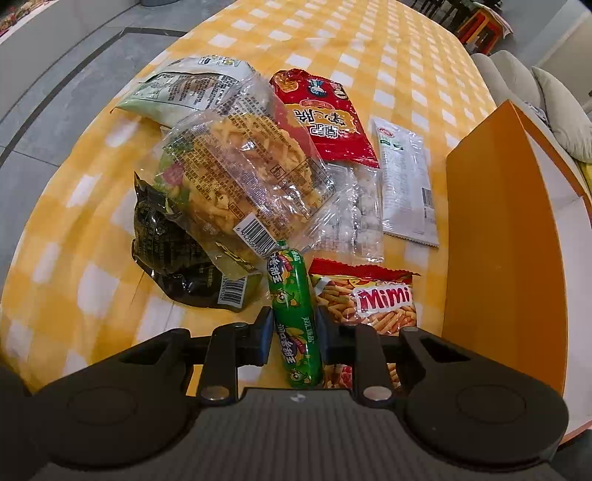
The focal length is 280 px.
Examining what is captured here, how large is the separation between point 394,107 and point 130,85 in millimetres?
302

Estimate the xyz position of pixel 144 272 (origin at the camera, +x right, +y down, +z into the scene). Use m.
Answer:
(-0.098, 0.016, 0.158)

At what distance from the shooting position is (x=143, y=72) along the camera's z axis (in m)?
0.219

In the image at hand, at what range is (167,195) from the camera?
13.8 centimetres

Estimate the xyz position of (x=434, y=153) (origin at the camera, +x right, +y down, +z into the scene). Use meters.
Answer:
(0.162, -0.110, 0.284)

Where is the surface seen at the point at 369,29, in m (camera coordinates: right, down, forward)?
(0.137, -0.410, 0.387)

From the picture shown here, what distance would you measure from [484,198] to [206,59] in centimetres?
27.4

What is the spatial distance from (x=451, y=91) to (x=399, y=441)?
53.1 centimetres

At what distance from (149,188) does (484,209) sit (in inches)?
9.99

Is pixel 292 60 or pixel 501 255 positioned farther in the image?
pixel 292 60

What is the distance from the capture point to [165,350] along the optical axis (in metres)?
0.077

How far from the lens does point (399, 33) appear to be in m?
0.429

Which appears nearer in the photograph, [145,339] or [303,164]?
[145,339]

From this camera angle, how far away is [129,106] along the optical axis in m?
0.164

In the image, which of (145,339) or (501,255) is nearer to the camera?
(145,339)

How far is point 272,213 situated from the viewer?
0.163 m

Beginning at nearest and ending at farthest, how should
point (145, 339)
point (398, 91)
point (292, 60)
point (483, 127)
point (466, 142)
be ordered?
1. point (145, 339)
2. point (483, 127)
3. point (466, 142)
4. point (292, 60)
5. point (398, 91)

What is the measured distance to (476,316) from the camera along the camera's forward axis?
17.2 cm

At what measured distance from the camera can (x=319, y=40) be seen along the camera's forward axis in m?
0.311

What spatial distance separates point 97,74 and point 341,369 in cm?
115.9

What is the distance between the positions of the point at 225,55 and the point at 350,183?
8.41 inches

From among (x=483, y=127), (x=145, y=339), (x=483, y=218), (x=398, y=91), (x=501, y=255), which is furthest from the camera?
(x=398, y=91)

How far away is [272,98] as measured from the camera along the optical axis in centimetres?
20.4
